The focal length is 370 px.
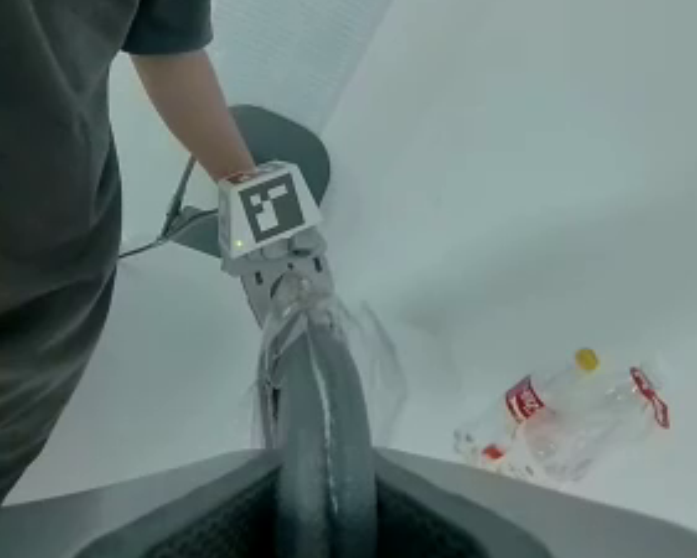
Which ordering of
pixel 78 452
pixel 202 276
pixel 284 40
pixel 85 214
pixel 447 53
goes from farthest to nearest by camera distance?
pixel 284 40
pixel 447 53
pixel 202 276
pixel 78 452
pixel 85 214

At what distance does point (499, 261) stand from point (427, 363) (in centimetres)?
21.9

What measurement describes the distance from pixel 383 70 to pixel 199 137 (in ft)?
3.06

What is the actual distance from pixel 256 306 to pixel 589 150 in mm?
530

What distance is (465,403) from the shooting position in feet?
2.01

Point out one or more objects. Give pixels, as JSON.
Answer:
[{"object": "footwear", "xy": [321, 455]}]

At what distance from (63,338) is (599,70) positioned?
0.77 meters

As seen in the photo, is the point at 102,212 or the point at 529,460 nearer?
the point at 102,212

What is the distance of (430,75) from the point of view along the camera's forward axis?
91.0 cm

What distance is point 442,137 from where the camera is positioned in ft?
2.75

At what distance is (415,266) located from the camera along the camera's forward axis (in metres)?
0.84

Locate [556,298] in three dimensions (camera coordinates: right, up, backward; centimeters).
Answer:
(29.8, -3.0, -50.5)

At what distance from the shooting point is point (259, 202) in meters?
0.32

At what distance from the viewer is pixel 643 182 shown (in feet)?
1.36

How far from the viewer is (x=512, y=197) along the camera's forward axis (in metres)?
0.63

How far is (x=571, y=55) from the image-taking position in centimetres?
55.4

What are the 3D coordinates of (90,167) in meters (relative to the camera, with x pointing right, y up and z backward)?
(-0.150, 0.065, -0.186)

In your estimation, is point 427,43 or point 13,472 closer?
point 13,472
